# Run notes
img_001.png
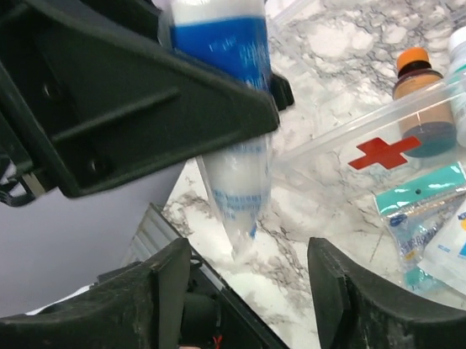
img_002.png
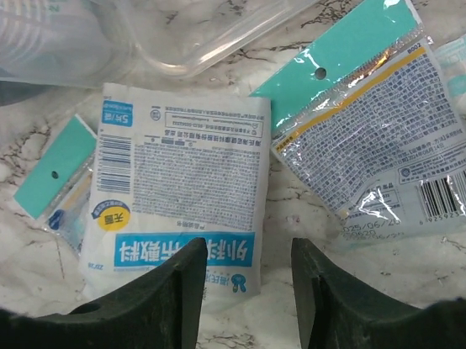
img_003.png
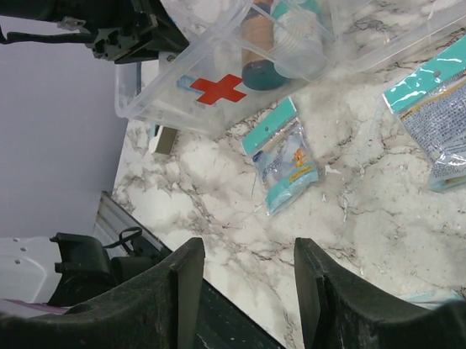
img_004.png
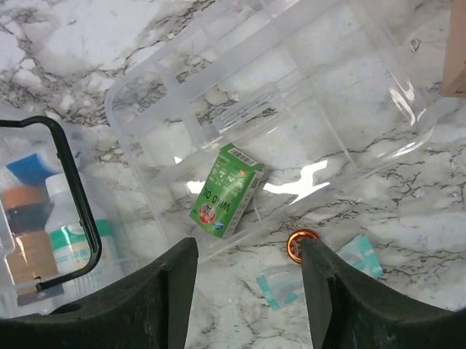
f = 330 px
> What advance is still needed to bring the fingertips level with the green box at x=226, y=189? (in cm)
approximately 7.7cm
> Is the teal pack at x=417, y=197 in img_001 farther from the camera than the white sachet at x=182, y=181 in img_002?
yes
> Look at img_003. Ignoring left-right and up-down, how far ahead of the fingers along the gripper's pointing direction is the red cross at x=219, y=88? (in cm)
approximately 21.3cm
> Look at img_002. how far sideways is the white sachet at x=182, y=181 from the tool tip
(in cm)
left by 3.1cm
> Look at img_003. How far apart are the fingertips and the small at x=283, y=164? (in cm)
approximately 18.4cm
